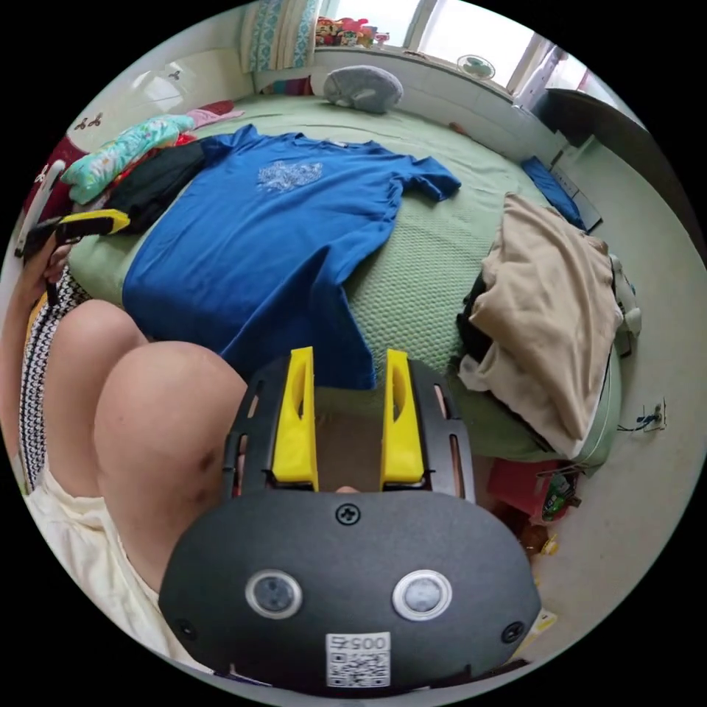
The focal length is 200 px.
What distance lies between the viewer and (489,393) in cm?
20.8

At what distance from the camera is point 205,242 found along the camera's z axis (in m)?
0.207

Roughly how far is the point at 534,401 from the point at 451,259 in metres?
0.204

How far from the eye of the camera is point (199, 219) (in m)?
0.216

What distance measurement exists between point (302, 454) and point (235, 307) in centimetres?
19.6

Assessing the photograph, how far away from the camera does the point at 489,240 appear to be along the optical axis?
0.271 meters

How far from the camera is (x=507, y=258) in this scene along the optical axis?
0.168 metres

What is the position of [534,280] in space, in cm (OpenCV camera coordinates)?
(14.2, -6.1, 12.0)

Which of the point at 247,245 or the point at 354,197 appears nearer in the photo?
the point at 247,245

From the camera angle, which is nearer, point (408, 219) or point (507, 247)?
point (507, 247)

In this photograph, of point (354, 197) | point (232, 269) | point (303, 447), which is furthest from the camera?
point (354, 197)

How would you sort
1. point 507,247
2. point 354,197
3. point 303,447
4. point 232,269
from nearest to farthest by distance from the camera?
1. point 303,447
2. point 507,247
3. point 232,269
4. point 354,197

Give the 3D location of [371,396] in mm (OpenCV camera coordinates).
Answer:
(17, 41, 214)

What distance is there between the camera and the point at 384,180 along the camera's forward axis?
28.0 centimetres

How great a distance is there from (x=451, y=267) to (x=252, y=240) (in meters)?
0.259

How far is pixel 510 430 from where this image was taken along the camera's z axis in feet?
0.724

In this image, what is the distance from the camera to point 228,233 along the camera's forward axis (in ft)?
0.702

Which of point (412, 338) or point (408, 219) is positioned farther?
point (408, 219)

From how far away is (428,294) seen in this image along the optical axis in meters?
0.222

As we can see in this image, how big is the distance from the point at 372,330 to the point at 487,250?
0.248 metres

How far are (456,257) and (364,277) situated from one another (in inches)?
5.64

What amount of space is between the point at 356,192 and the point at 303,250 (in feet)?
0.488

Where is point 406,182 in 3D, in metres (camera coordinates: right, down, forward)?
(0.085, -0.295, 0.266)
